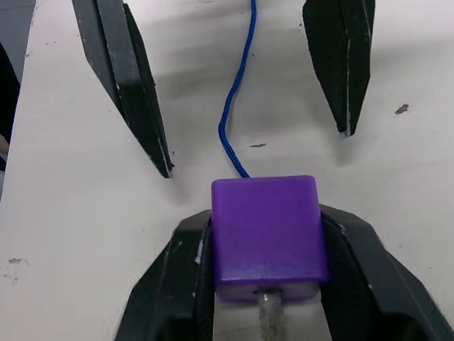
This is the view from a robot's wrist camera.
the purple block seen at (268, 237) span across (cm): 2.8
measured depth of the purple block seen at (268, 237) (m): 0.081
